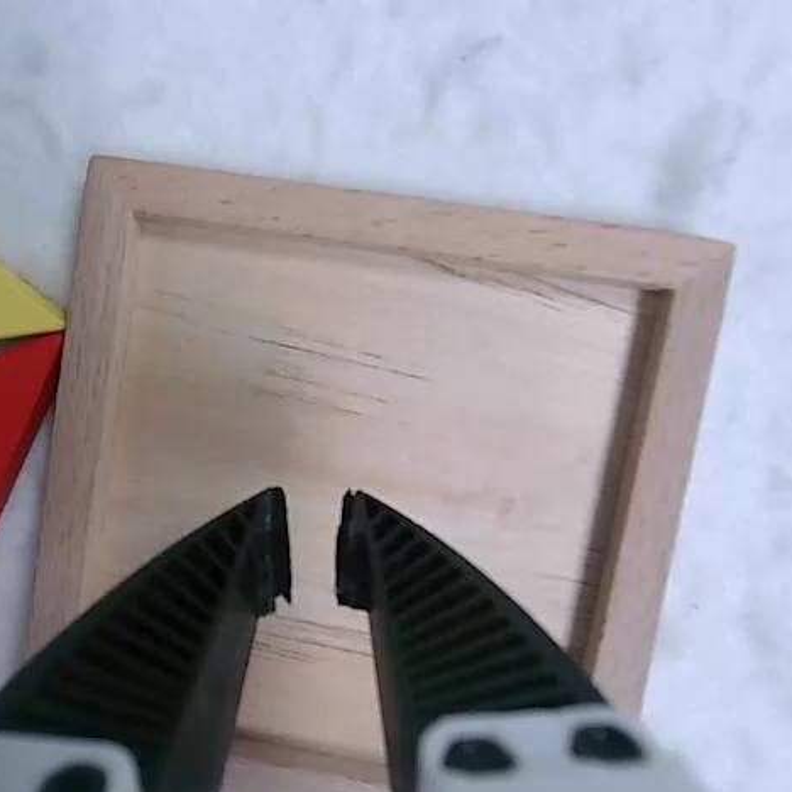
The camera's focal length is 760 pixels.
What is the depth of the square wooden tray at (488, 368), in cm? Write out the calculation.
Physical span ~ 12.4 cm
Edges: (52, 463), (671, 546)
Span in pixels = sqrt((671 - 52)**2 + (546 - 463)**2) = 625 px
Distance from the camera = focal length * physical span / span in pixels = 760 * 12.4 / 625 = 15.1 cm
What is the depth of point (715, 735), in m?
0.154
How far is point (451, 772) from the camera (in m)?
0.073
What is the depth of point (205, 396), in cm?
15.5
